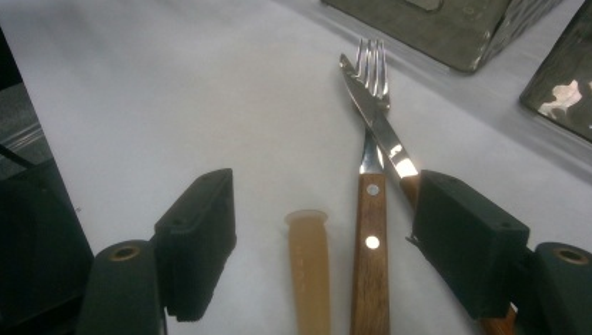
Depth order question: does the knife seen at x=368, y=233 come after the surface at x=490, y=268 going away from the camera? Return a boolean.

True

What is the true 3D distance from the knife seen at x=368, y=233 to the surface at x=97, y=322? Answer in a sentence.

A string stretched from the knife seen at x=368, y=233 to the surface at x=97, y=322 would measure 4.5 inches.

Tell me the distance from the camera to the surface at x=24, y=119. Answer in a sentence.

The surface at x=24, y=119 has a depth from the camera of 42.4 inches.

